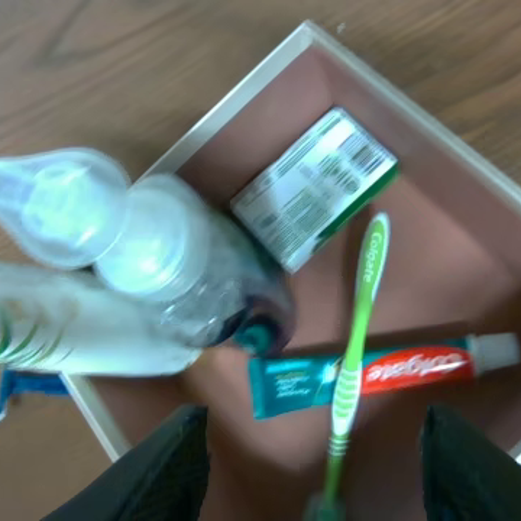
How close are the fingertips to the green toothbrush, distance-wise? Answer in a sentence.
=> Measured at the fingertips, my distance to the green toothbrush is 0.181 m.
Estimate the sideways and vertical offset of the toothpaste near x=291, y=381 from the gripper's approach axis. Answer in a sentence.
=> Aligning the claw with the toothpaste near x=291, y=381 in the end effector's frame takes 0.006 m left and 0.100 m down.
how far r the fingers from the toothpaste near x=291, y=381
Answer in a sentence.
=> Right now, the toothpaste near x=291, y=381 is 0.165 m from the gripper tips.
